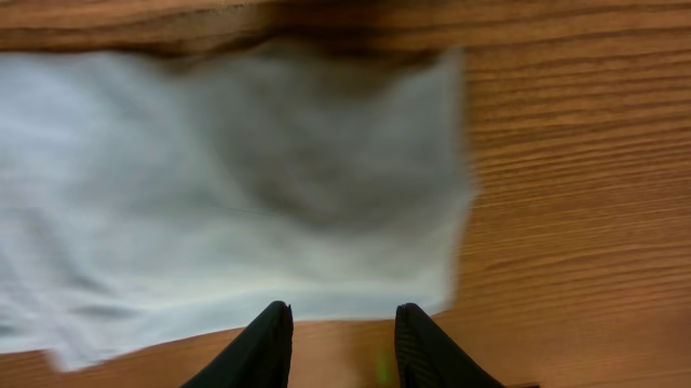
The distance from the fingertips to the fabric at pixel (239, 182) is 95 millimeters.
